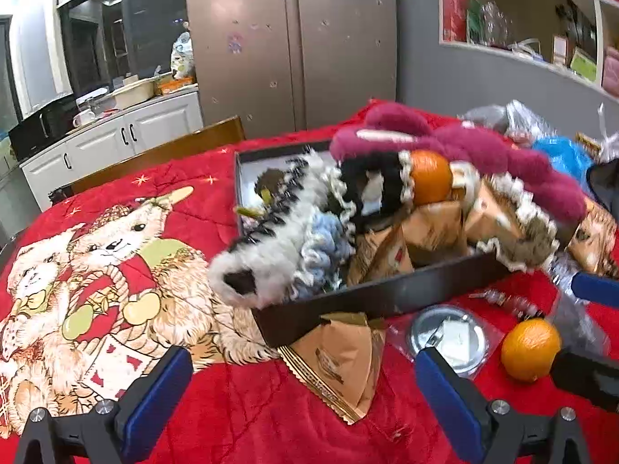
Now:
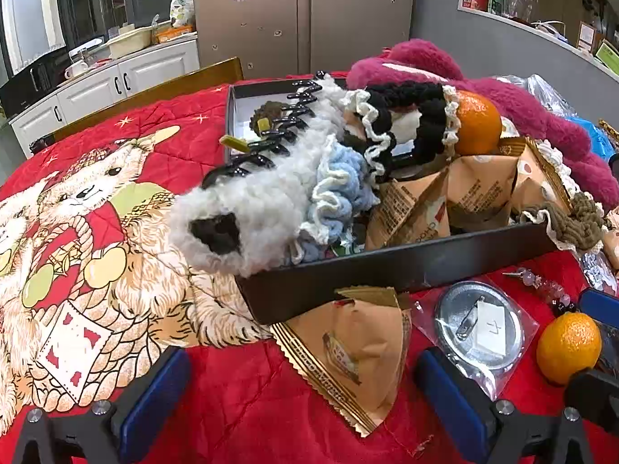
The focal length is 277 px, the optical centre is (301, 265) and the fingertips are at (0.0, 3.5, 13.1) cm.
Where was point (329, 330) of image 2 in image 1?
[319, 345]
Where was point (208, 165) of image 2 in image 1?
[221, 224]
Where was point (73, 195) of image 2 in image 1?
[102, 247]
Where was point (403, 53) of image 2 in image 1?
[375, 117]
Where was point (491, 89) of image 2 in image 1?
[456, 136]
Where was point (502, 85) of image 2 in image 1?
[465, 131]
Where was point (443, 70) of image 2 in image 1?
[410, 128]
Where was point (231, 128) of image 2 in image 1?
[240, 195]
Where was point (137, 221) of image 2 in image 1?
[166, 271]
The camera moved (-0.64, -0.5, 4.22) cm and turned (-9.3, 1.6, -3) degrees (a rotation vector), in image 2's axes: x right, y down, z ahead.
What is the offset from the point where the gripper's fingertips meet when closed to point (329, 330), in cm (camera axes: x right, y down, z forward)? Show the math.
In image 1: (319, 345)
Lens distortion: small
Without the rotation = (319, 345) rotated by (9.3, -1.6, 3) degrees = (308, 299)
Shift in y = 299 - 330 = -31 px
Pixels from centre = 299 - 265 = 34 px
Depth = (focal length * move down - pixels from centre * move ahead) / shift = (277 * (-0.5) - 34 * 4.22) / (-31) = (-138.5 - 143.48) / (-31) = -281.98 / (-31) = 9.1 cm
Right of the camera = (x - centre x) * depth / focal length = (329 - 301) * 9.1 / 277 = 0.9 cm
Down from the camera = (y - centre y) * depth / focal length = (330 - 265) * 9.1 / 277 = 2.1 cm
Offset = (right, down, depth) - fingertips = (0.9, 2.1, 9.1) - (0.0, 3.5, 13.1) = (0.9, -1.4, -4.0) cm
Between the fingers? no
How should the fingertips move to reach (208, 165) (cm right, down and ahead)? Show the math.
In image 1: (221, 224)
Lens distortion: small
Without the rotation = (221, 224) rotated by (9.3, -1.6, 3) degrees = (213, 171)
Shift in y = 171 - 165 = 6 px, too small to triangulate
Depth: about 19.5 cm
Right of the camera: about -7.2 cm
Down from the camera: about -7.7 cm
Offset = (right, down, depth) - fingertips = (-7.2, -7.7, 19.5) - (0.0, 3.5, 13.1) = (-7.2, -11.2, 6.4) cm
Between the fingers? no
